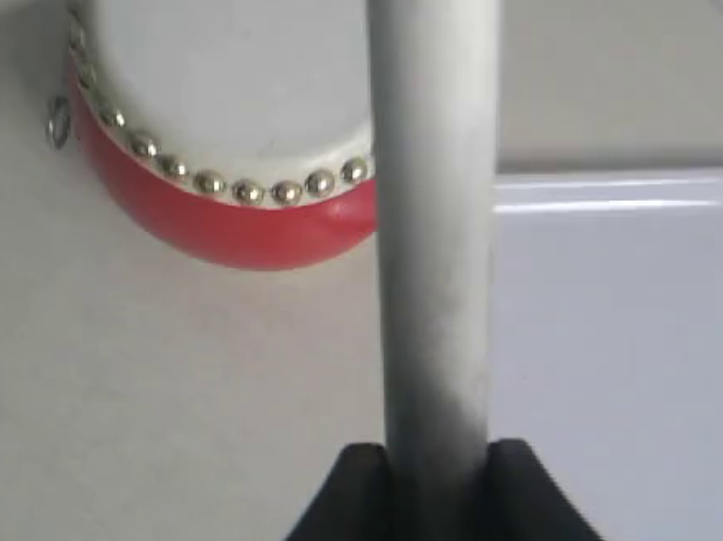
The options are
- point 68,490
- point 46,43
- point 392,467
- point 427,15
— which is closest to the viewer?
point 427,15

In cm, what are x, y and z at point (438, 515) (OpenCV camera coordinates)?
(1.0, 3.2, 10.5)

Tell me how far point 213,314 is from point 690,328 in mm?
222

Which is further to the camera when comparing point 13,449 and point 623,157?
point 623,157

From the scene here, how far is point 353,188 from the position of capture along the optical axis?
10.76 inches

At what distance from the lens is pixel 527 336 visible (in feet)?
1.205

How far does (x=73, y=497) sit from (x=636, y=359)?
250mm

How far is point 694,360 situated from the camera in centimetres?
37.4

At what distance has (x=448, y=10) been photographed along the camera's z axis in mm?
74

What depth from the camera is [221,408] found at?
0.346 meters

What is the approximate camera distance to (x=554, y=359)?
1.201 feet

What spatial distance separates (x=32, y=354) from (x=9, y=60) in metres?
0.130

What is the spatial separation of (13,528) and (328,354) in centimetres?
13.9

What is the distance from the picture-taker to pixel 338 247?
32.5 centimetres

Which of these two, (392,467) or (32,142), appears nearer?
(392,467)

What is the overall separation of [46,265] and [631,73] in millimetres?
291

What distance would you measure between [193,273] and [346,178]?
0.118m

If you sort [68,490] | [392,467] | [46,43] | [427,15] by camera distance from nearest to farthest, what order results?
[427,15]
[392,467]
[68,490]
[46,43]

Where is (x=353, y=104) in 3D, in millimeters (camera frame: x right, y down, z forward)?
(-3, -54, 264)

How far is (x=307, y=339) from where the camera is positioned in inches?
14.04

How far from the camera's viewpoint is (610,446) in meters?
0.360

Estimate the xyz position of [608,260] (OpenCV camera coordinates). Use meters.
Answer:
(0.118, -0.005, 0.380)

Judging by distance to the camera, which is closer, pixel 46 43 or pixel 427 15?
pixel 427 15
